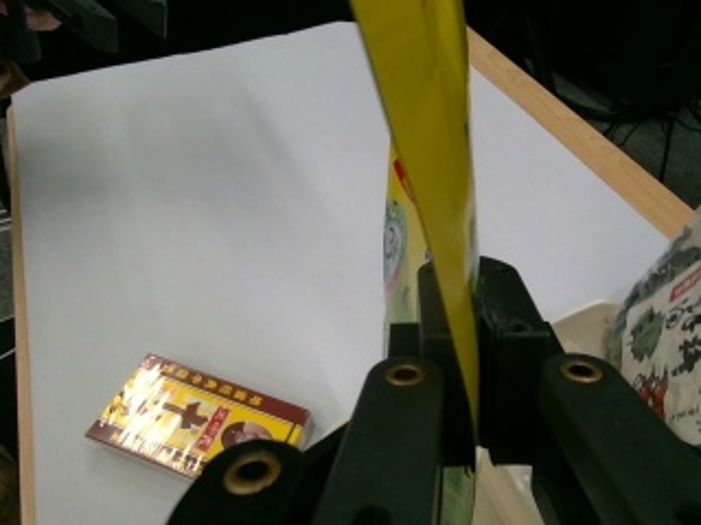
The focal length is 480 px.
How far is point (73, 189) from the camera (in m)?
0.438
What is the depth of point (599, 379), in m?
0.069
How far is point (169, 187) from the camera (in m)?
0.445
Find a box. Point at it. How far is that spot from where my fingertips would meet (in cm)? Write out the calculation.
Where the fingertips would meet: at (459, 290), depth ≈ 11.2 cm
Box: at (178, 414), depth ≈ 29.1 cm
Ahead = object depth − fingertip depth = 29.1 − 11.2 = 17.9 cm
Right of the fingertips ≈ -15.8 cm
Down from the fingertips ≈ 8.7 cm
Distance = √(ahead² + right² + down²) = √(17.9² + (-15.8)² + 8.7²) = 25.4 cm
